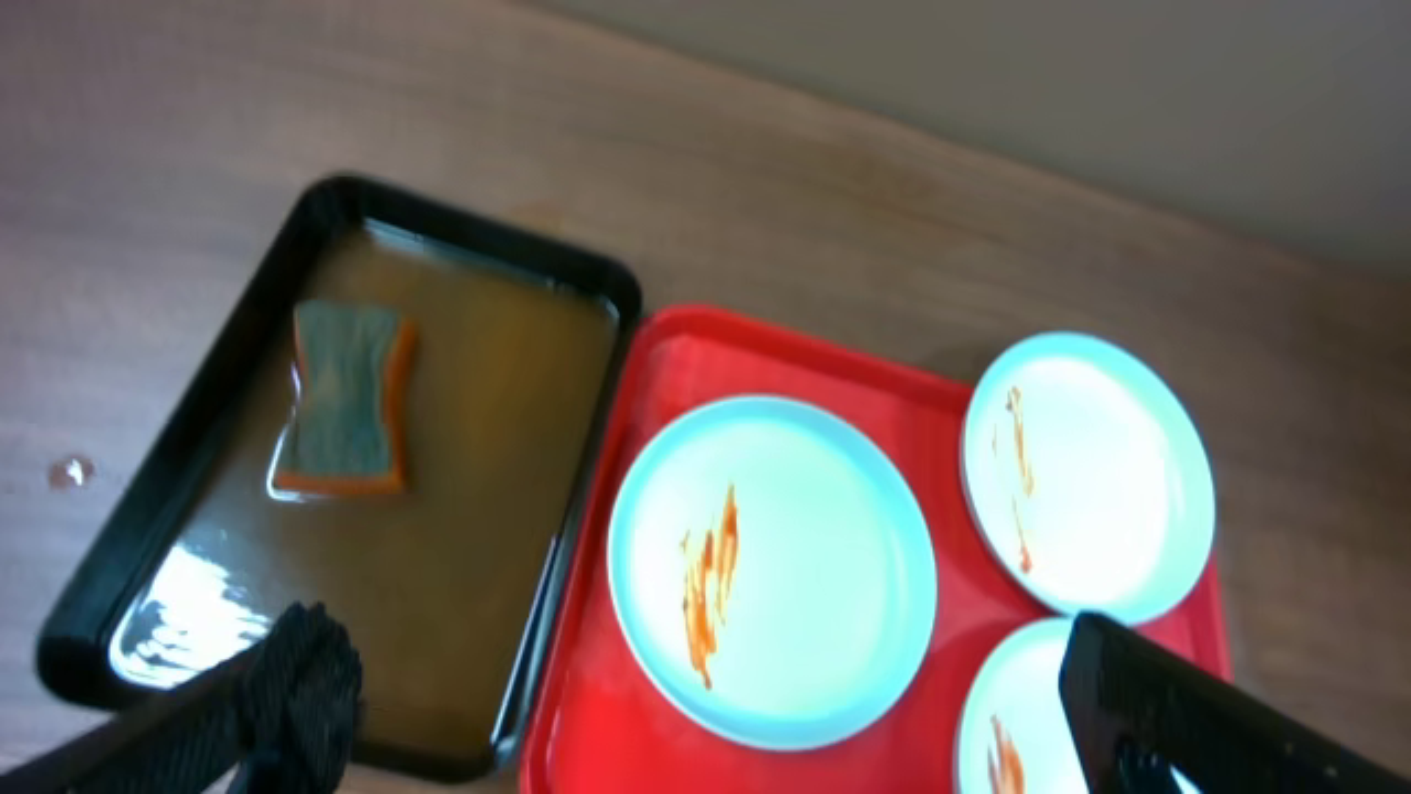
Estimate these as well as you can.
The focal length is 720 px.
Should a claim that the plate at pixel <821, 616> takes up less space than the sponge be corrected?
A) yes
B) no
A) yes
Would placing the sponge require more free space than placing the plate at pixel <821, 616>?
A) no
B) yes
A) no
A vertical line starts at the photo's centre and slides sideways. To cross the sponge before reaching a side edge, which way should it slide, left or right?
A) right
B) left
B) left
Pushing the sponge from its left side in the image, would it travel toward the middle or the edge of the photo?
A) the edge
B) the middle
B) the middle
